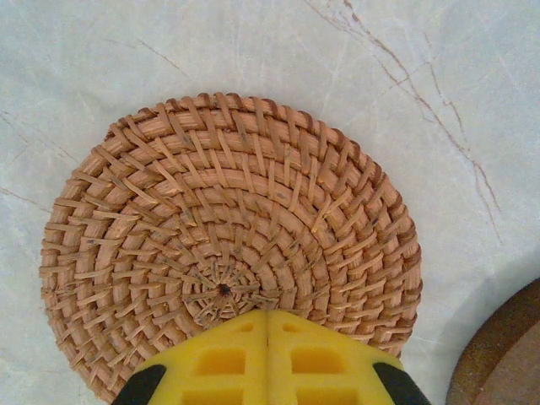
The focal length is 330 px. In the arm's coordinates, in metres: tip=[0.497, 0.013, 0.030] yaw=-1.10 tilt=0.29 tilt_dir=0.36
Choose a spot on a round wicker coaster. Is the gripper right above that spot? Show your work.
Round wicker coaster: pixel (218, 206)
Where the gripper would land: (267, 316)
Gap right in the image ≈ -0.012 m
Gap up in the image ≈ 0.035 m
Image right, in the arm's axes = (cos(yaw), sin(yaw)) = (cos(-1.10), sin(-1.10)) = (0.454, -0.891)
Image up, in the arm's axes = (-sin(yaw), cos(yaw)) = (0.891, 0.454)
Move = gap right · image right + gap up · image up = -0.012 · (0.454, -0.891) + 0.035 · (0.891, 0.454) = (0.026, 0.027) m
New position = tip + move = (0.497, 0.013) + (0.026, 0.027) = (0.523, 0.040) m
Distance to move = √(0.026² + 0.027²) = 0.037 m
Lined up (within 0.02 m)? 0.037 ≥ 0.02, so no
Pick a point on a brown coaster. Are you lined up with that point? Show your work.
Brown coaster: pixel (498, 370)
Where the gripper would land: (267, 316)
Gap right in the image ≈ 0.065 m
Gap up in the image ≈ -0.012 m
Image right, in the arm's axes = (cos(yaw), sin(yaw)) = (cos(-1.10), sin(-1.10)) = (0.454, -0.891)
Image up, in the arm's axes = (-sin(yaw), cos(yaw)) = (0.891, 0.454)
Move = gap right · image right + gap up · image up = 0.065 · (0.454, -0.891) + (-0.012) · (0.891, 0.454) = (0.019, -0.063) m
New position = tip + move = (0.497, 0.013) + (0.019, -0.063) = (0.516, -0.050) m
Distance to move = √(0.019² + (-0.063)²) = 0.066 m
Lined up (within 0.02 m)? 0.066 ≥ 0.02, so no
